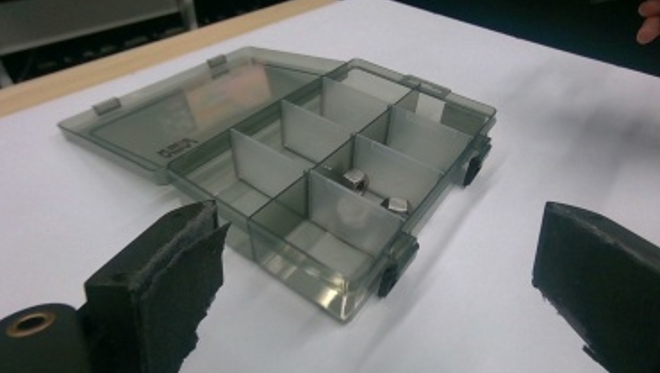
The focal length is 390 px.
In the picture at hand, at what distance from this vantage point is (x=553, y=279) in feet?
0.277

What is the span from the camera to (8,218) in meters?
0.243

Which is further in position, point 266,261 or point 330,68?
point 330,68

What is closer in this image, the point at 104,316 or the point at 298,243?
the point at 104,316

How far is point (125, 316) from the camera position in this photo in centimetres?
6.2

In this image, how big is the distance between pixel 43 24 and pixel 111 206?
1.690 m

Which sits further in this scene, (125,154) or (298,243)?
(125,154)

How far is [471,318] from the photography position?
20.4 cm

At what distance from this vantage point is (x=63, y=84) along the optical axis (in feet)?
1.278

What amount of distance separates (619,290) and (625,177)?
0.987 ft

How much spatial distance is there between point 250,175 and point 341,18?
35.2 cm

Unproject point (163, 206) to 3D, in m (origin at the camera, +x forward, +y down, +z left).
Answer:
(0.255, 0.013, 0.108)

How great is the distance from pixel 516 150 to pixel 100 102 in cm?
34.9

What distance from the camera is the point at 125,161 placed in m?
0.274

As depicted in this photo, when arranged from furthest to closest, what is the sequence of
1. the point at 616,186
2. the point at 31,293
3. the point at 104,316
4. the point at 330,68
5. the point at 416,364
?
1. the point at 330,68
2. the point at 616,186
3. the point at 31,293
4. the point at 416,364
5. the point at 104,316

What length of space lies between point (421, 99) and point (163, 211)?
0.215 m

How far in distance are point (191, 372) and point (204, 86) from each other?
0.883 ft

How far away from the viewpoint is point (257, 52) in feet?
1.356

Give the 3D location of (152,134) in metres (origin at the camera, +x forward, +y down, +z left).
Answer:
(0.310, -0.040, 0.139)

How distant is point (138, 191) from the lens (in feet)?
0.867

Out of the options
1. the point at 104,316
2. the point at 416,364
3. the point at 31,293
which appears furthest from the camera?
the point at 31,293

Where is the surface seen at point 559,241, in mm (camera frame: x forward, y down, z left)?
(83, 12, -51)

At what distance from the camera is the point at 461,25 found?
533 millimetres
